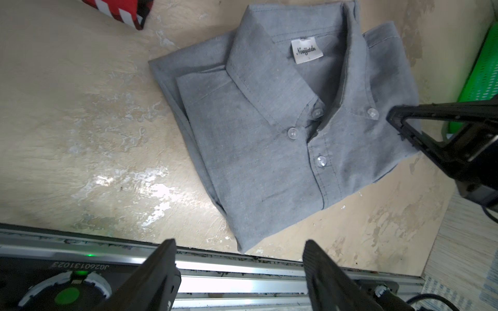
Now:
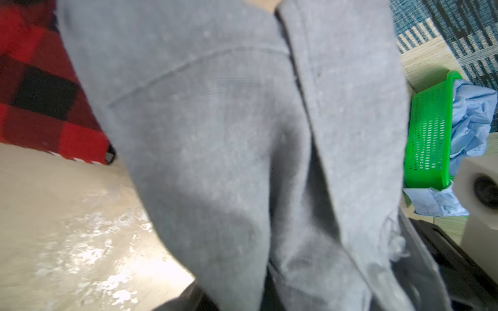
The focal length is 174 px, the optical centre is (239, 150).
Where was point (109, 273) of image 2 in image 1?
[146, 164]
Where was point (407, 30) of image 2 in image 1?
out of view
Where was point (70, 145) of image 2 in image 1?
out of view
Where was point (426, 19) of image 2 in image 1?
out of view
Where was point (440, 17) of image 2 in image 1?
out of view
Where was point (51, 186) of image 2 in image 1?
[70, 48]
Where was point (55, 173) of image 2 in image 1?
[72, 31]
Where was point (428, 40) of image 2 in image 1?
out of view
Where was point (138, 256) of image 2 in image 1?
[175, 153]
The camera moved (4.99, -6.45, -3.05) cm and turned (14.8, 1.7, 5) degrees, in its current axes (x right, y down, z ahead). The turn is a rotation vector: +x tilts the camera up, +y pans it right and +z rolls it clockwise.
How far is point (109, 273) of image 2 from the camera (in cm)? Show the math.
In image 1: (146, 164)
Lens distortion: small, but non-square pixels can throw off triangulation
Estimated depth ≈ 20.0 cm
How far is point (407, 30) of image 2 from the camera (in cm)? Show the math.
In image 1: out of view, so can't triangulate
Estimated depth ≈ 48.4 cm
